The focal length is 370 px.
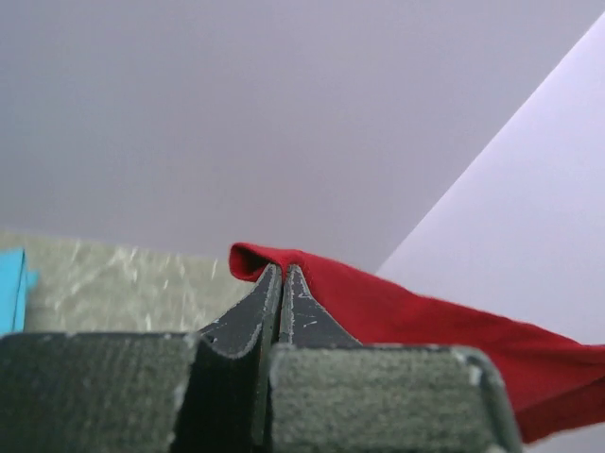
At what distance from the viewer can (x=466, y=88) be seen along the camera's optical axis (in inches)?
30.51

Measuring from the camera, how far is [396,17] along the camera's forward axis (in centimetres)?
62.2

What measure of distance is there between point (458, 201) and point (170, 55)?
0.750m

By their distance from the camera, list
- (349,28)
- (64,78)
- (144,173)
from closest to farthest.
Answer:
(64,78) < (349,28) < (144,173)

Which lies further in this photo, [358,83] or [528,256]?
[528,256]

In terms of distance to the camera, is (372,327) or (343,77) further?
(343,77)

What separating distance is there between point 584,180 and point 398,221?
41.5 centimetres

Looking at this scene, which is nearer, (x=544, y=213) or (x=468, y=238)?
(x=544, y=213)

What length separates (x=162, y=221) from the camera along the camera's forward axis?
0.748m

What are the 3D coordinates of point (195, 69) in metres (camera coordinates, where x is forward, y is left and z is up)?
(0.576, 0.166, 0.250)

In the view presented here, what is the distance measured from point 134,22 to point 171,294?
0.469 meters

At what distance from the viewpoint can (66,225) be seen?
0.681 m

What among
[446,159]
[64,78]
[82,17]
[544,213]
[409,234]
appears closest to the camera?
[82,17]

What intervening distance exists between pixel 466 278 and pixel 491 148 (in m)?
0.327

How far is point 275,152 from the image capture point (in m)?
0.728

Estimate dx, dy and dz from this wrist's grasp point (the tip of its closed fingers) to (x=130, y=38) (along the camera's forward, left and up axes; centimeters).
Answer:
(37.0, 23.5, 28.8)

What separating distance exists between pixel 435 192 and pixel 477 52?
355mm

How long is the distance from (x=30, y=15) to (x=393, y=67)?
1.843 ft

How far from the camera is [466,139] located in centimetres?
87.7

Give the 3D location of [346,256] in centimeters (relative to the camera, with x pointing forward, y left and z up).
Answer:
(103.1, -12.6, -7.6)

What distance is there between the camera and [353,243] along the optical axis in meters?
1.004

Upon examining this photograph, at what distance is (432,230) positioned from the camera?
100.3 centimetres

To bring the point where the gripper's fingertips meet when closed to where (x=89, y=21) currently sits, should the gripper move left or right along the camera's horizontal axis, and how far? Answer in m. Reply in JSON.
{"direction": "left", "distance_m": 0.279}

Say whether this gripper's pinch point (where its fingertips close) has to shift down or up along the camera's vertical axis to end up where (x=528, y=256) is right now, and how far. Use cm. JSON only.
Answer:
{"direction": "down", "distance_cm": 4.2}

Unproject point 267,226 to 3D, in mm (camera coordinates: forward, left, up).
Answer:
(855, 78, 7)

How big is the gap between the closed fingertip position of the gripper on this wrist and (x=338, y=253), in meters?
0.871

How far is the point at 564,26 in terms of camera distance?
75.1 cm
